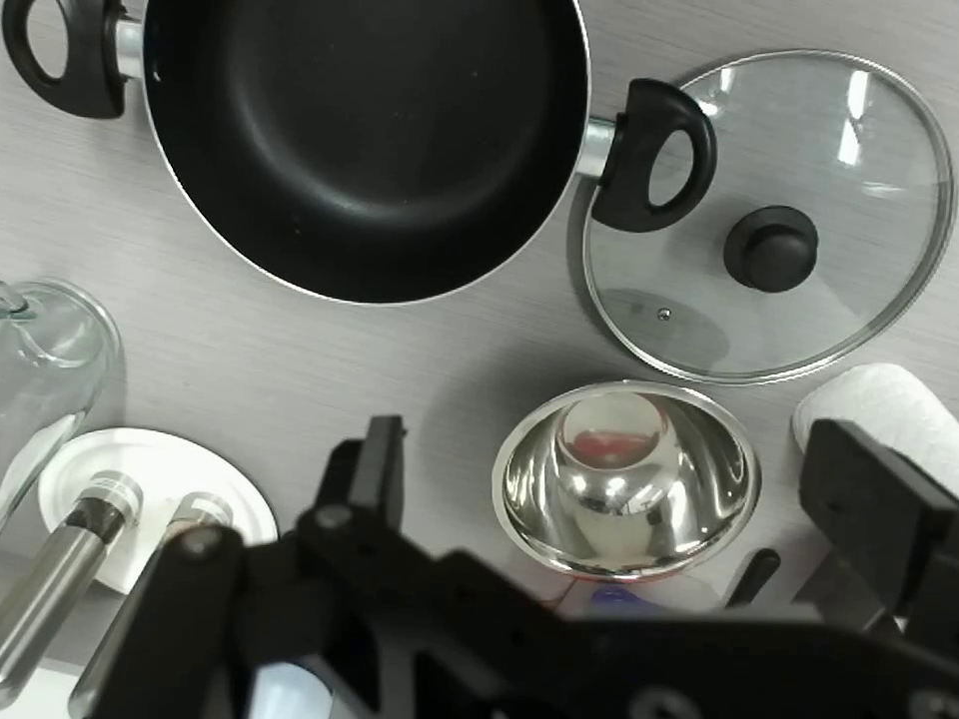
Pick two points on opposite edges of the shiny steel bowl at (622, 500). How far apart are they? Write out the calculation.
Physical size ≈ 19.7 cm
Edges: (492, 505), (755, 458)
Apparent size = √((755 - 492)² + (505 - 458)²) = 267 px
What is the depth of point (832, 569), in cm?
65.0
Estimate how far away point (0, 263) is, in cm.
57.6
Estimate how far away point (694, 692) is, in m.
0.084
